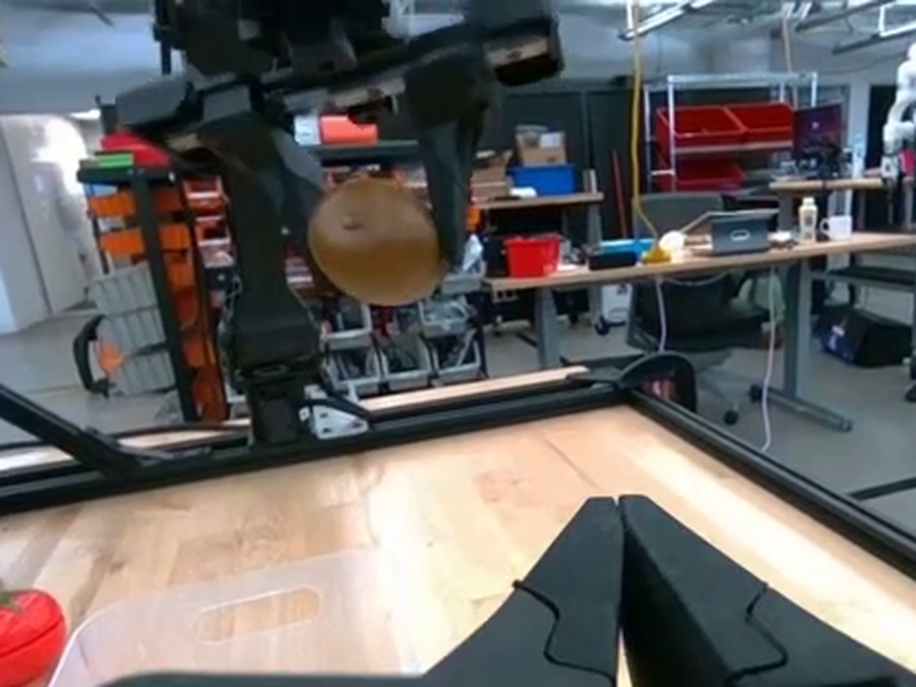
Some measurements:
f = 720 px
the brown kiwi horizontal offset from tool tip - Left by 8.0 centimetres.
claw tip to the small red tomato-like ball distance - 42.0 centimetres.
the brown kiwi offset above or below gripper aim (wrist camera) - Up by 0.9 centimetres.
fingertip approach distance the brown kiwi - 20.0 centimetres.
